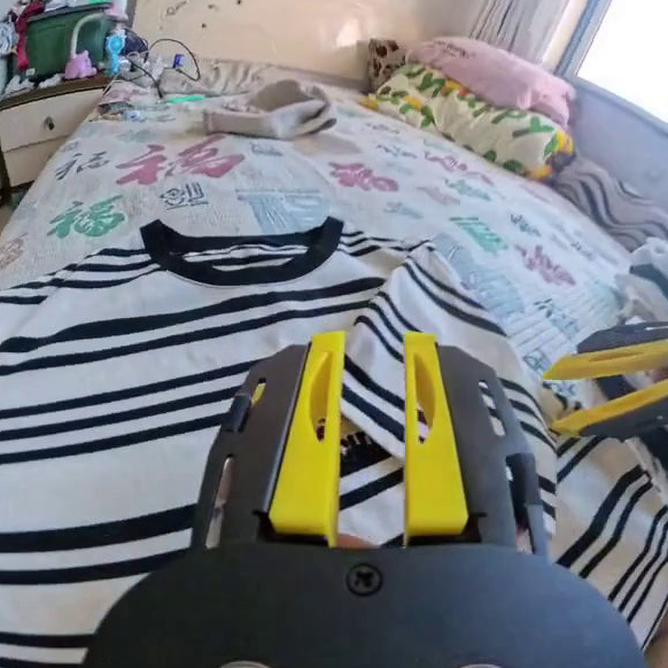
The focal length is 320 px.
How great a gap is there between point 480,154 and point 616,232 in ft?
2.110

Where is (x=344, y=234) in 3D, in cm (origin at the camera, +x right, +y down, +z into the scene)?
(1.2, -12.0, 38.0)

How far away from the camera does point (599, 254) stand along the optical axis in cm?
66.2

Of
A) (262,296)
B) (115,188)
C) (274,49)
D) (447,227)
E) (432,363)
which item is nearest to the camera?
(432,363)

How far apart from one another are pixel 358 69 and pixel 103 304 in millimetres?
2167

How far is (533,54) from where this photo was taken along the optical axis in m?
1.155

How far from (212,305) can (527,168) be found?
4.247 feet

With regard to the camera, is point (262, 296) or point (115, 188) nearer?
point (262, 296)

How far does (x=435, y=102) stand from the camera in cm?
118.1

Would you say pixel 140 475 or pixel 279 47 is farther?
pixel 279 47

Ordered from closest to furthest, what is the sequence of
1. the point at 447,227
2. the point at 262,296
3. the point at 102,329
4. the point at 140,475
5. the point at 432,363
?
the point at 432,363 → the point at 140,475 → the point at 102,329 → the point at 262,296 → the point at 447,227

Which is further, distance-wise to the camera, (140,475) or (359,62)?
(359,62)

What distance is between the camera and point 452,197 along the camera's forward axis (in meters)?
0.579

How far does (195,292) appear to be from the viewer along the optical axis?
10.51 inches

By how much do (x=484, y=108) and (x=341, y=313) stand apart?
4.600ft

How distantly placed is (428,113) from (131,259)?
1.403m

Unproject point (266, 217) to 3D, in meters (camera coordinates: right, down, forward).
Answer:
(-0.087, -0.145, 0.389)

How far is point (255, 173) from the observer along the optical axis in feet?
1.541

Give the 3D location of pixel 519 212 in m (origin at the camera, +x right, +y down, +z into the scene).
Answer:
(0.430, -0.286, 0.643)

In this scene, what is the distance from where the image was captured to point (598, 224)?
957 mm

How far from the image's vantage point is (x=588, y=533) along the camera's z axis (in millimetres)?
169

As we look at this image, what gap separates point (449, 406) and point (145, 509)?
0.556ft

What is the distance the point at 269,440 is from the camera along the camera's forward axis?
8.1 cm
